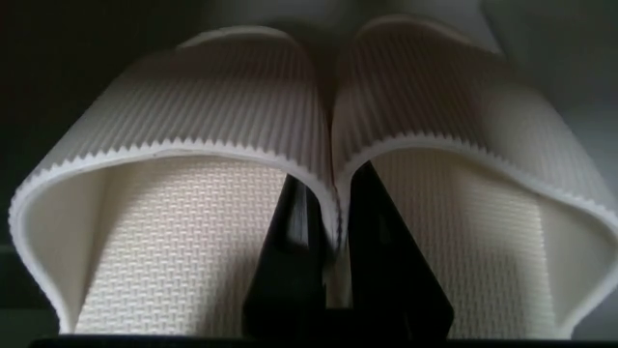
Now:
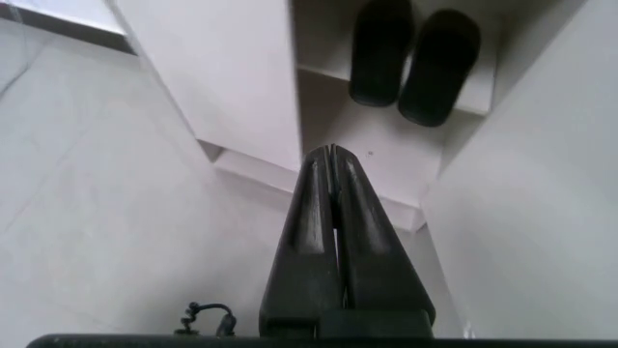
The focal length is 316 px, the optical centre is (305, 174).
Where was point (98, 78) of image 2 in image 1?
out of view
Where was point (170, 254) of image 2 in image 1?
out of view
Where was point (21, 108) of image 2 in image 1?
out of view
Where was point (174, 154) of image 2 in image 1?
out of view
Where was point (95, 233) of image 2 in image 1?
out of view
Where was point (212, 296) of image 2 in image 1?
out of view
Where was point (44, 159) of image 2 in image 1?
out of view
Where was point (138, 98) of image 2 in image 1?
out of view
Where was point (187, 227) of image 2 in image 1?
out of view
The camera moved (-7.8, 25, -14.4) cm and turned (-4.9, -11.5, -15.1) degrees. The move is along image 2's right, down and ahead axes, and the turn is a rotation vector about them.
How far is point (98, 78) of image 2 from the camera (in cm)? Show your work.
Same point in image 1: out of view, so can't triangulate
Depth by eye ≈ 105.5 cm
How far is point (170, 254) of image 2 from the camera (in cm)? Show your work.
Same point in image 1: out of view, so can't triangulate
Depth by eye ≈ 79.9 cm
